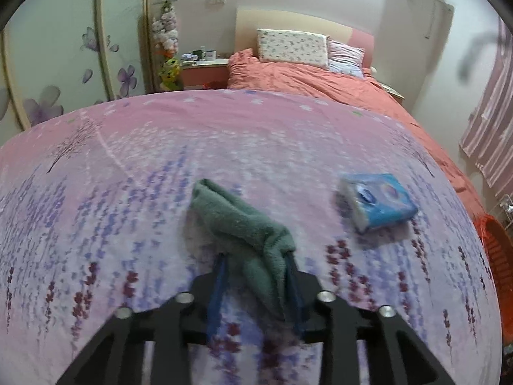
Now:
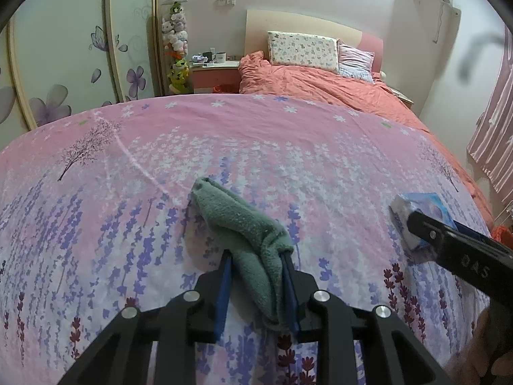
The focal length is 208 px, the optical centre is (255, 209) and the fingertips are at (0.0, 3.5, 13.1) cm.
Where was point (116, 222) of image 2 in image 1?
[90, 202]
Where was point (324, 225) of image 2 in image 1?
[263, 200]
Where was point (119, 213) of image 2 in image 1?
[93, 195]
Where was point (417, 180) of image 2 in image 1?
[382, 163]
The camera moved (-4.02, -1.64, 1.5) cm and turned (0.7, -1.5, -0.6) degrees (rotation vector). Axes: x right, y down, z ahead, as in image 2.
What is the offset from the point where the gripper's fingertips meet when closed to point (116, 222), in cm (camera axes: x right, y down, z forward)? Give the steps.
In image 1: (90, 202)
Lens distortion: too large to triangulate
Depth by eye ≈ 13.8 cm
Right of the camera ≈ -11.1 cm
Down from the camera ≈ 1.0 cm
Offset = (right, down, depth) − fingertips = (-11.1, 1.0, 13.8) − (0.0, 3.5, 13.1) = (-11.1, -2.5, 0.7) cm
Would the fingertips close on that exact spot? no
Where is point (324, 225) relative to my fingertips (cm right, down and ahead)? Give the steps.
In image 1: (263, 200)
Lens distortion: small
Without the rotation = (263, 200) rotated by (-0.7, 1.5, 0.6) degrees = (269, 203)
Shift in x = 269 − 324 = -55 px
Pixels from centre = 269 − 255 = 14 px
Depth = (focal length × move right − pixels from centre × move ahead) / shift = (208 × (-4.02) − 14 × 1.5) / (-55) = (-836.16 − 21) / (-55) = -857.16 / (-55) = 15.6 cm
Right of the camera ≈ 5.4 cm
Down from the camera ≈ 1.2 cm
Offset = (right, down, depth) − fingertips = (5.4, 1.2, 15.6) − (0.0, 3.5, 13.1) = (5.4, -2.3, 2.5) cm
Would the fingertips close on that exact spot? no
